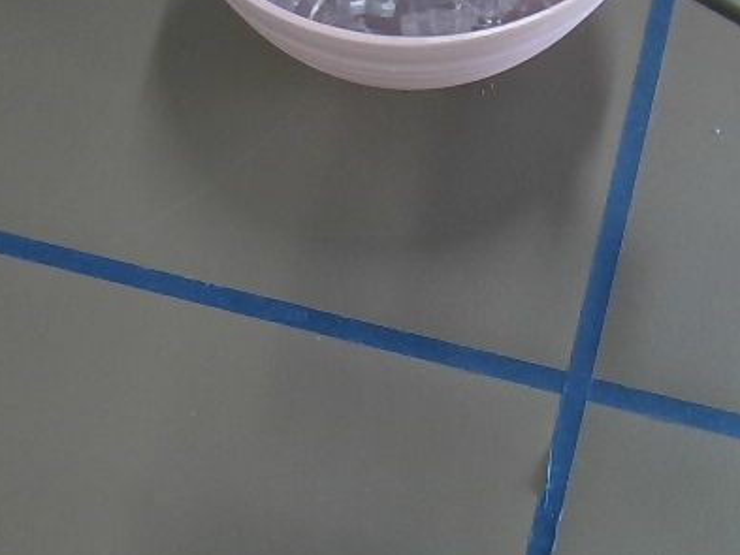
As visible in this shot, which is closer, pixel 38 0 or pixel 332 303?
pixel 332 303

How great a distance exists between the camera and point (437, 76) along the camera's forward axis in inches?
12.95

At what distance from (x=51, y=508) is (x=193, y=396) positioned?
0.241ft

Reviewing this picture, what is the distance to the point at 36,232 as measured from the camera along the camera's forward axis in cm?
38.3

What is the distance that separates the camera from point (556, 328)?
1.197 feet

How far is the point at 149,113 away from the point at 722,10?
0.241 meters

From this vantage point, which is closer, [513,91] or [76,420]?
[76,420]

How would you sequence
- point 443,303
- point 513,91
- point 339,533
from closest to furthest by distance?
1. point 339,533
2. point 443,303
3. point 513,91

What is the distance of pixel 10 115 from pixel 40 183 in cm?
3.7

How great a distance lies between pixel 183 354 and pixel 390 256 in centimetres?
9.8

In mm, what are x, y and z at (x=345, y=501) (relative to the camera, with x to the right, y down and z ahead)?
(-10, 91, 348)

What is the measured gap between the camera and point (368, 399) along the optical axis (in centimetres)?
35.9

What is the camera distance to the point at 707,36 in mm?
399

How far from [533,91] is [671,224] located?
0.275 feet

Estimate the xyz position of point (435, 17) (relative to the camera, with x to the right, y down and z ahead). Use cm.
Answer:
(2.5, -9.9, 34.3)

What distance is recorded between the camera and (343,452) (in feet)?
1.160

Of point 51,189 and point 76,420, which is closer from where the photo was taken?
point 76,420

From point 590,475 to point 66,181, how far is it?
25.8cm

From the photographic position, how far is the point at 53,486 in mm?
353

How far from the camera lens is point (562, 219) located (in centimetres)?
37.8

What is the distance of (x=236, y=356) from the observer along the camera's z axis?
14.39 inches

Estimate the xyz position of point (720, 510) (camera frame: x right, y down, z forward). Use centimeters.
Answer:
(13.9, 9.3, 34.3)

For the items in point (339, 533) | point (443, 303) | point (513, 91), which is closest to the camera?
point (339, 533)
